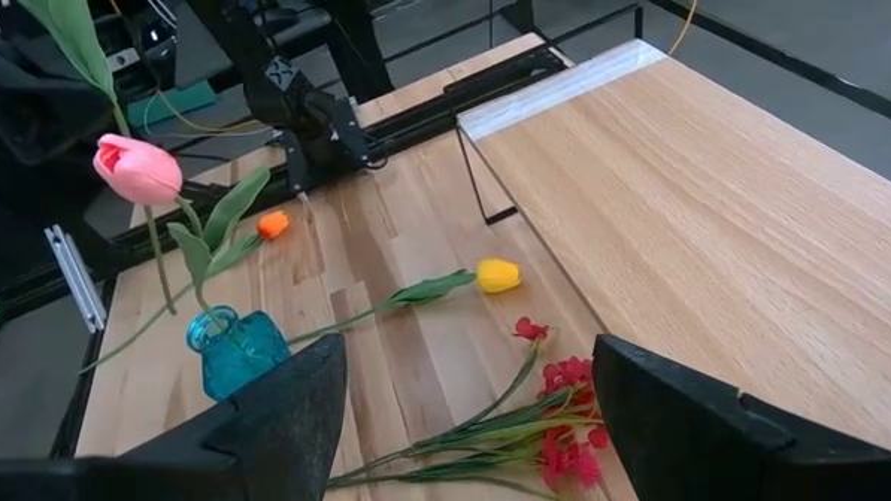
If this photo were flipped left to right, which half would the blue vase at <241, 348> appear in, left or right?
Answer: right
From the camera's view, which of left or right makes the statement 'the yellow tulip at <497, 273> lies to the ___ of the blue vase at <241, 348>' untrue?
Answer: left
